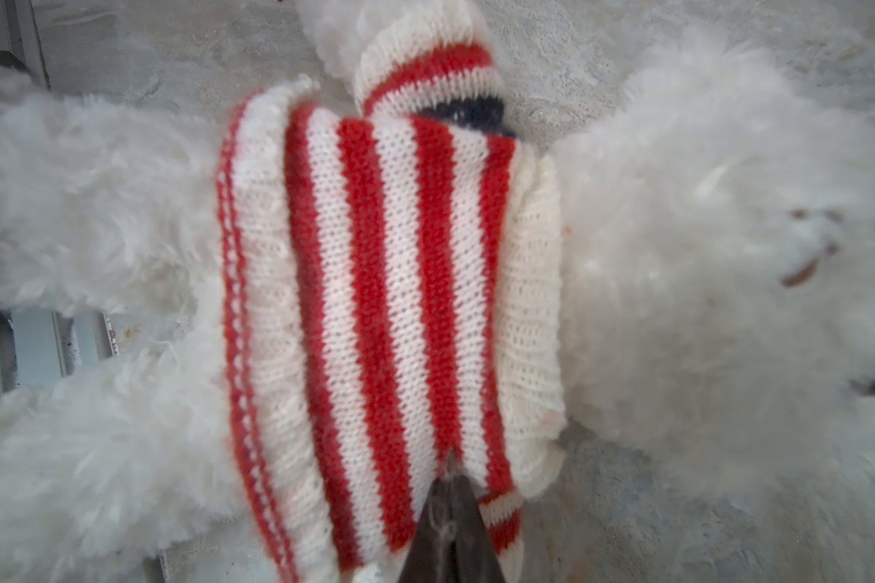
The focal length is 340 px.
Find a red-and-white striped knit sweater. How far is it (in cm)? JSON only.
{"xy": [391, 244], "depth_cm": 8.4}
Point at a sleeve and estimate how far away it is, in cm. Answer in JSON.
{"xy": [425, 72], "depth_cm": 9.3}
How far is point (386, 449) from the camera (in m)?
0.085
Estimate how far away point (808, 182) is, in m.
0.071
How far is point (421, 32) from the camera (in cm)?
9.3
